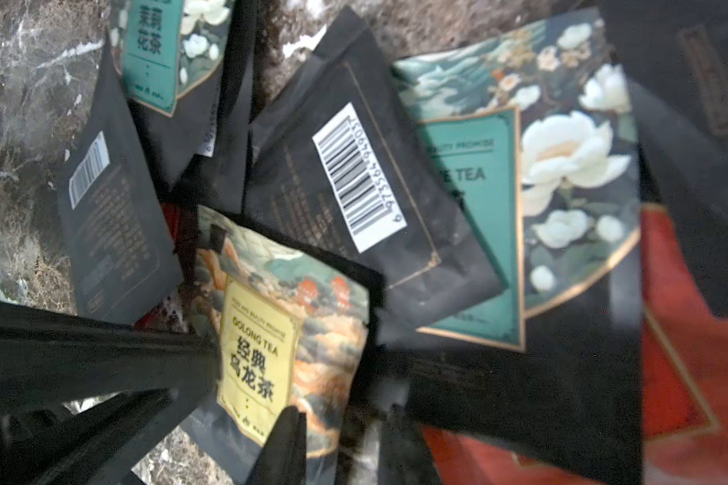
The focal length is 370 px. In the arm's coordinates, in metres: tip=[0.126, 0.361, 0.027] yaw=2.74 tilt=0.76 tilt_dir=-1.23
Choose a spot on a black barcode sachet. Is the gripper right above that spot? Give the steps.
Black barcode sachet: pixel (358, 187)
Going straight down, the gripper lands at: (348, 411)
Error right in the picture ≈ 0.003 m
Error up in the picture ≈ 0.056 m
Picture right, in the arm's axes = (cos(yaw), sin(yaw)) = (cos(2.74), sin(2.74)) = (-0.920, 0.391)
Picture up, in the arm's axes = (-sin(yaw), cos(yaw)) = (-0.391, -0.920)
Move = error right × picture right + error up × picture up = 0.003 × (-0.920, 0.391) + 0.056 × (-0.391, -0.920) = (-0.025, -0.050) m
New position = tip + move = (0.126, 0.361) + (-0.025, -0.050) = (0.101, 0.311) m
Distance to move = √((-0.025)² + (-0.050)²) = 0.056 m
Lined up (within 0.02 m)? 0.056 ≥ 0.02, so no
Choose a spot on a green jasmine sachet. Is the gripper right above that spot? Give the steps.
Green jasmine sachet: pixel (528, 187)
Going straight down, the gripper lands at: (348, 411)
Error right in the picture ≈ 0.043 m
Error up in the picture ≈ 0.054 m
Picture right, in the arm's axes = (cos(yaw), sin(yaw)) = (cos(2.74), sin(2.74)) = (-0.920, 0.391)
Picture up, in the arm's axes = (-sin(yaw), cos(yaw)) = (-0.391, -0.920)
Move = error right × picture right + error up × picture up = 0.043 × (-0.920, 0.391) + 0.054 × (-0.391, -0.920) = (-0.061, -0.033) m
New position = tip + move = (0.126, 0.361) + (-0.061, -0.033) = (0.065, 0.328) m
Distance to move = √((-0.061)² + (-0.033)²) = 0.069 m
Lined up (within 0.02 m)? 0.069 ≥ 0.02, so no
